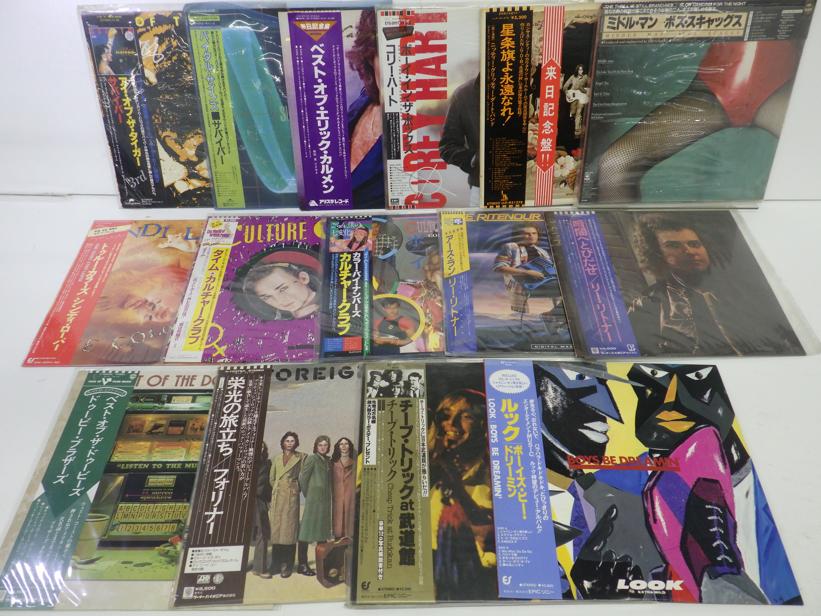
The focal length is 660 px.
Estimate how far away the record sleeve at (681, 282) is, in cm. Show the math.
Endpoints: (546, 213), (815, 346)
Real span: about 46.2 cm
Apparent span = sqrt((815 - 546)^2 + (346 - 213)^2) = 300 px
Depth = focal length * real span / apparent span = 660 * 46.2 / 300 = 101.6 cm
